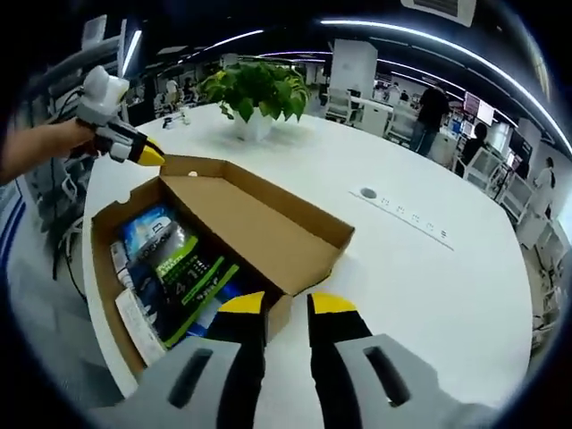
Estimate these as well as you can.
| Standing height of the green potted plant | 258 millimeters |
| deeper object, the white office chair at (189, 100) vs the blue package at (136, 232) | the white office chair |
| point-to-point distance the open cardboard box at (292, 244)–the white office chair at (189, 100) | 6444 millimeters |
